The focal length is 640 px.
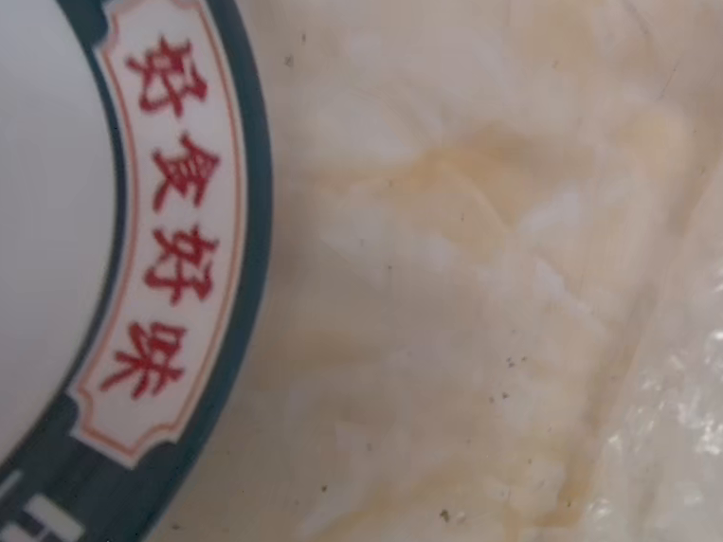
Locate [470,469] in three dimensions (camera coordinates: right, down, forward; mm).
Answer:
(28, 49, 165)

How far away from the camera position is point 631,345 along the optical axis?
6.99 inches

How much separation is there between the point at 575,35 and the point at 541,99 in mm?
26

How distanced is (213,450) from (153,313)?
0.032m

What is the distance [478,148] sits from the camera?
0.187 meters

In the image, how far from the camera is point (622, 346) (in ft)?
0.581

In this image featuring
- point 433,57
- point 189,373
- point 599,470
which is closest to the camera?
point 189,373

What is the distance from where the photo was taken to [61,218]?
16.1 cm

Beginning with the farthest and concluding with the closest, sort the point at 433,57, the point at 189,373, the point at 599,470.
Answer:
the point at 433,57, the point at 599,470, the point at 189,373

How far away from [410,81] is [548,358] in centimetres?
8.2

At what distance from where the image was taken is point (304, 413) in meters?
0.165

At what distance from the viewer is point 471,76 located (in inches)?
7.58

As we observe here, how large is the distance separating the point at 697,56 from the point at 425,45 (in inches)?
3.78

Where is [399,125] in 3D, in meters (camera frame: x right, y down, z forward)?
(0.012, -0.037, 0.186)

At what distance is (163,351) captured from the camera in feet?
0.491

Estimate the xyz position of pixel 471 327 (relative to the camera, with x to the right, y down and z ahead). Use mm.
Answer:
(30, 14, 174)

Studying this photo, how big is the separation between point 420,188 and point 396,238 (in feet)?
0.051

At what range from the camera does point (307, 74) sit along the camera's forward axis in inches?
7.33

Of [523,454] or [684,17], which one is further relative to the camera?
[684,17]

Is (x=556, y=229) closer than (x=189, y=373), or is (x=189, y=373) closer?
(x=189, y=373)

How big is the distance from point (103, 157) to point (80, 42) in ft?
0.079

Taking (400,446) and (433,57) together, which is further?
(433,57)

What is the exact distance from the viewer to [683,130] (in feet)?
0.649
